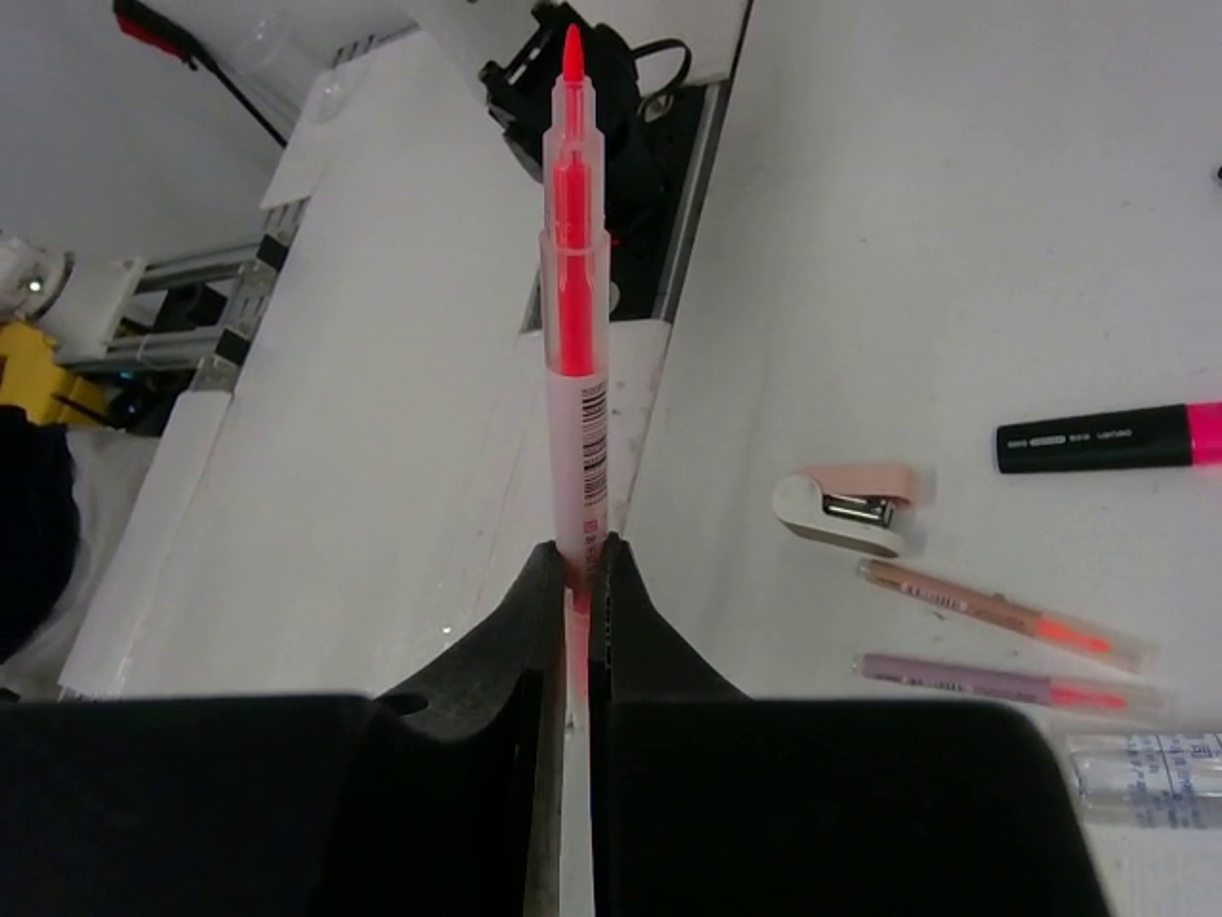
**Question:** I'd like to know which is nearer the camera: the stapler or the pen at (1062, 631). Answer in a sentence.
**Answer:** Pretty sure it's the pen.

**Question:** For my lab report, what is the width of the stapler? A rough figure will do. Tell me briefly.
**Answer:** Something like 4 cm.

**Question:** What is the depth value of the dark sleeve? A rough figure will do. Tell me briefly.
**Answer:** About 101 cm from the camera.

